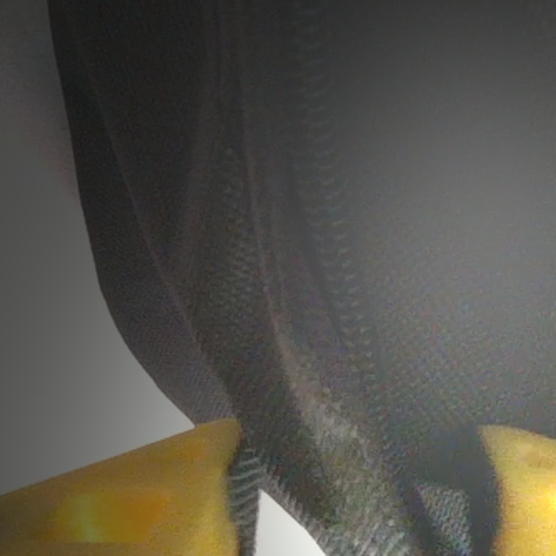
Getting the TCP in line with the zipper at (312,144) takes 0.5 centimetres left and 4.9 centimetres up.
